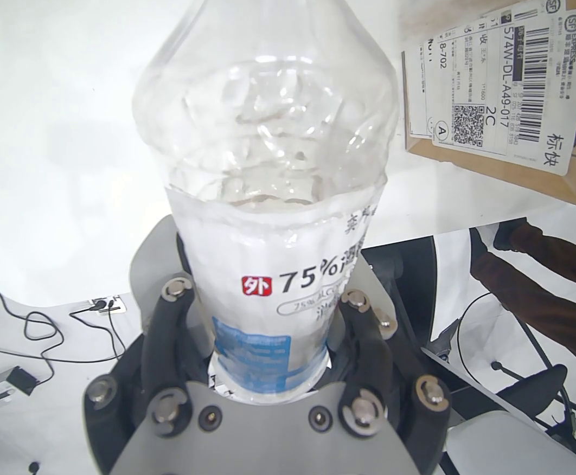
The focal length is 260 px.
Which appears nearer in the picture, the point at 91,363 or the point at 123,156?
the point at 123,156

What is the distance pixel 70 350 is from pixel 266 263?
140.2 cm

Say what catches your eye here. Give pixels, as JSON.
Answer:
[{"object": "bottle", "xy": [266, 164]}]

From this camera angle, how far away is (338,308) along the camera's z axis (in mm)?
99

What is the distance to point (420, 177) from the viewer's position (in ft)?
0.927

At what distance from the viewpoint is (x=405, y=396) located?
0.074 m

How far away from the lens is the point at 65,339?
97.4 centimetres

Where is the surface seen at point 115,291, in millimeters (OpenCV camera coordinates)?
(-191, 60, 269)

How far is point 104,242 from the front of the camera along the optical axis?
0.242 metres

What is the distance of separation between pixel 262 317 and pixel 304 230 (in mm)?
34

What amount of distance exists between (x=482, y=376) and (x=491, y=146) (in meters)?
2.190

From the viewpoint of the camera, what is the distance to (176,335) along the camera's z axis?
0.077 m

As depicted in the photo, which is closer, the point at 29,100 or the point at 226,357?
the point at 226,357

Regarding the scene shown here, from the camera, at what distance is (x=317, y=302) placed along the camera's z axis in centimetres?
8.2

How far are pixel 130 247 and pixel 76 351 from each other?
1174 mm

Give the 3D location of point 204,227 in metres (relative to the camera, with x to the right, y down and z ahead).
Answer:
(-0.021, -0.002, 0.063)

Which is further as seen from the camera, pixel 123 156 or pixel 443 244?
pixel 443 244

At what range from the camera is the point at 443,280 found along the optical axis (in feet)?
2.539
